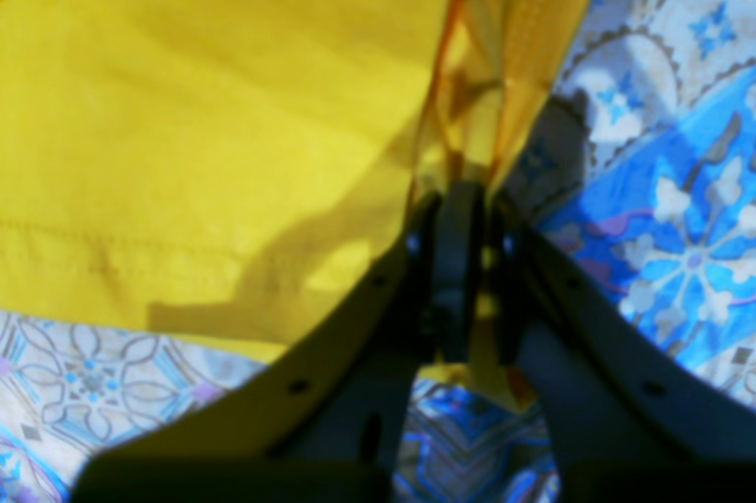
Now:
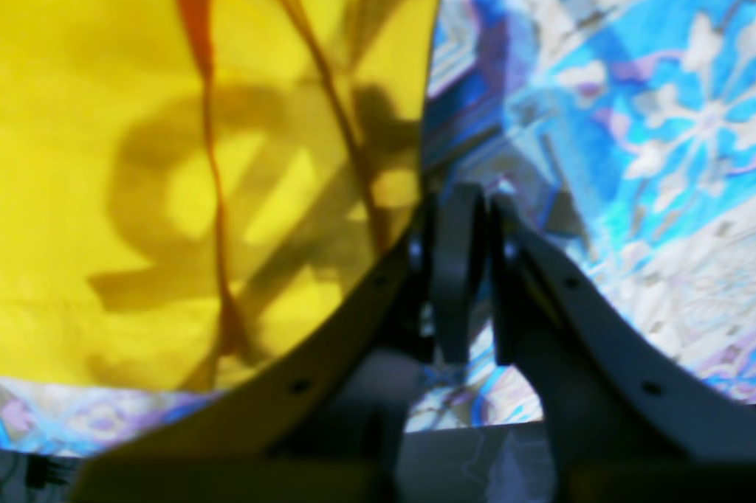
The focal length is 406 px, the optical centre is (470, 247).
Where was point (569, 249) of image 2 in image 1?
hidden
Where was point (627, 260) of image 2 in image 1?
hidden
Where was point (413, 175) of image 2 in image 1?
hidden
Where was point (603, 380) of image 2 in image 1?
on the gripper
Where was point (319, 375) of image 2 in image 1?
on the gripper
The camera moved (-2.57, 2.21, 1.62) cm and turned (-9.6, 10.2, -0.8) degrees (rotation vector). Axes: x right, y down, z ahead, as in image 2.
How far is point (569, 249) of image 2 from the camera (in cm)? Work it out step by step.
In image 1: hidden, so can't triangulate
Depth: about 14.3 cm
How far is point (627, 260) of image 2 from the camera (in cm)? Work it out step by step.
In image 1: hidden, so can't triangulate
Depth: about 15.4 cm
